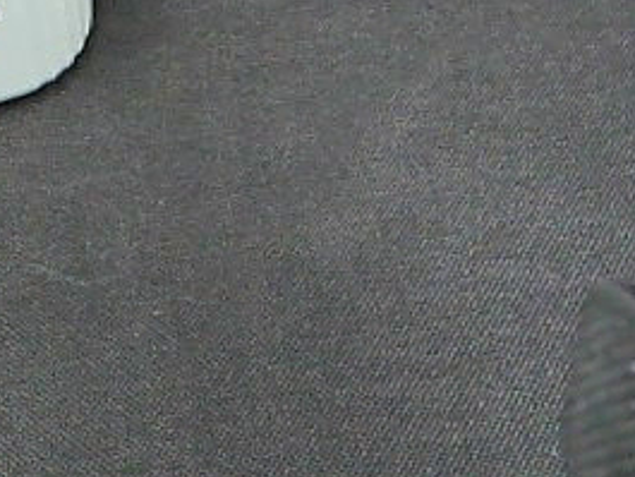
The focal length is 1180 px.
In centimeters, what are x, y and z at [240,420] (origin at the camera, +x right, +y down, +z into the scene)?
(-2.3, 5.4, 36.7)

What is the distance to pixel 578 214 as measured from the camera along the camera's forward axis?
0.41 meters

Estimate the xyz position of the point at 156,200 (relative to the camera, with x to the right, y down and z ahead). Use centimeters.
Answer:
(-5.4, -1.2, 40.4)

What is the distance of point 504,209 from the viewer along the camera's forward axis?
408mm

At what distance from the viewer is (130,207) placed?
0.40m

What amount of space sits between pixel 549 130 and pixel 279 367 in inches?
5.09

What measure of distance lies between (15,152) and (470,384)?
0.563 feet

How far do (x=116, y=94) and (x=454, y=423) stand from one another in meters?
0.16

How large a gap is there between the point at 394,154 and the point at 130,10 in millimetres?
117

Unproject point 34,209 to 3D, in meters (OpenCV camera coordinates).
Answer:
(-0.096, -0.009, 0.401)

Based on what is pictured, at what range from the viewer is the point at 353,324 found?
15.14 inches

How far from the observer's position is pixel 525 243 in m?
0.40

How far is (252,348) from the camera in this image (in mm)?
379

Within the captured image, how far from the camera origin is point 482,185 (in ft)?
1.35

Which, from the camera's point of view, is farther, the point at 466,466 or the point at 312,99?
the point at 312,99

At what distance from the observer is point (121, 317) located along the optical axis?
1.253 feet

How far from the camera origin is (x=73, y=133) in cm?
41.7

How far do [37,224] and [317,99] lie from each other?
0.360 feet

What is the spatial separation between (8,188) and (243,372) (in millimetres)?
106
